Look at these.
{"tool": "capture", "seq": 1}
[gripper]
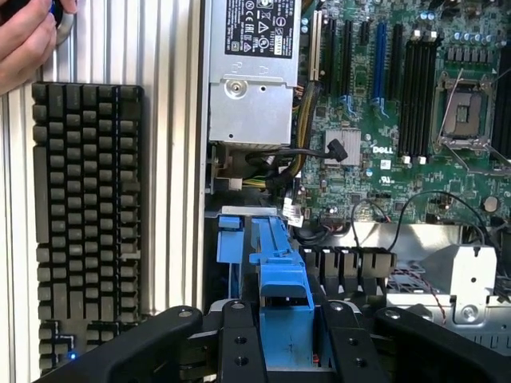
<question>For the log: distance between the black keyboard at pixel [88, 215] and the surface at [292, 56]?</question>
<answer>About 11.4 in apart.</answer>
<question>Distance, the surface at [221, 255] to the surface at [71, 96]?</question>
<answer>That's roughly 10.4 in.</answer>
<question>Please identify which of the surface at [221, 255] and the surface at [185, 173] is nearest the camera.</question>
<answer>It's the surface at [221, 255].</answer>
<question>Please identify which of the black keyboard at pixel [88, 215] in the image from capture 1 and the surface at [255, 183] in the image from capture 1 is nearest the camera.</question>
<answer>Closer: the surface at [255, 183] in the image from capture 1</answer>
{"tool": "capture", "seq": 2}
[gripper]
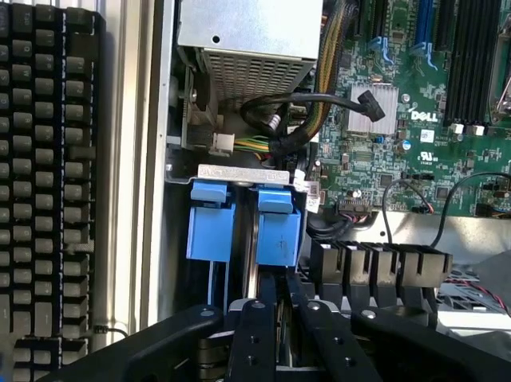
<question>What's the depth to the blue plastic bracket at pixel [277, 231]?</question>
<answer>Looks like 6.1 in.</answer>
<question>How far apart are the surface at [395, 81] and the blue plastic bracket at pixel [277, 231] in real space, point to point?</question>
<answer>My estimate is 8.7 in.</answer>
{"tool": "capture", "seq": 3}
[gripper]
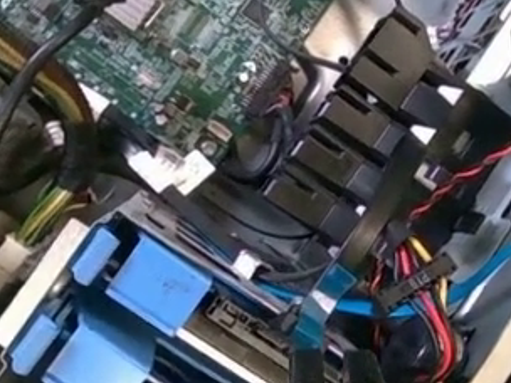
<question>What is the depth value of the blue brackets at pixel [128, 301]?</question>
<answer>That's 8.1 in.</answer>
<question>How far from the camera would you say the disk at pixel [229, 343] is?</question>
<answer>Maybe 8.5 in.</answer>
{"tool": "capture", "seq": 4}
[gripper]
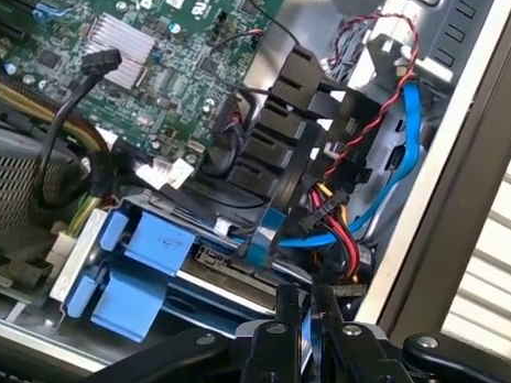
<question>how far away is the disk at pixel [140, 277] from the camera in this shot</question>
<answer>Estimated at 8.6 in.</answer>
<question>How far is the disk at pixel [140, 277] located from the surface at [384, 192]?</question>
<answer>Close to 5.2 in.</answer>
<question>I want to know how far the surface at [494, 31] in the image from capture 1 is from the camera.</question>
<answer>It's 15.4 in away.</answer>
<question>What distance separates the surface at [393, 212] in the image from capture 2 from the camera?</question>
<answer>Its depth is about 12.4 in.</answer>
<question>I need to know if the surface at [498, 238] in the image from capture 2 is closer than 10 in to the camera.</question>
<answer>No</answer>
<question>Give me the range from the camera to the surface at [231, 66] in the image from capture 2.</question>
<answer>Depth: 6.1 in.</answer>
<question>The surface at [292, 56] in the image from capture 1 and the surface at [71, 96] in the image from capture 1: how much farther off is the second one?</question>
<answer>Roughly 4.8 in farther from the camera.</answer>
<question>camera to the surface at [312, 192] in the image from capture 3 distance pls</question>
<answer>The surface at [312, 192] in the image from capture 3 sits about 10.9 in away.</answer>
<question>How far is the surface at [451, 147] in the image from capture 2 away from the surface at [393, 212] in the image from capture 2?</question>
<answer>Looks like 3.3 in.</answer>
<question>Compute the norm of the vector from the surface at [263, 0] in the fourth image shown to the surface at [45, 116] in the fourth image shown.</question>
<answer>Straight line: 7.8 in.</answer>
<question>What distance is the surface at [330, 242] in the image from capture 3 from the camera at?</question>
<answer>Looks like 11.0 in.</answer>
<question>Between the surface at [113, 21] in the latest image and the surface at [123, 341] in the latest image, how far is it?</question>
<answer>Roughly 9.2 in.</answer>
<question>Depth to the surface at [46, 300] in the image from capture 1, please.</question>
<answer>14.8 in, roughly.</answer>
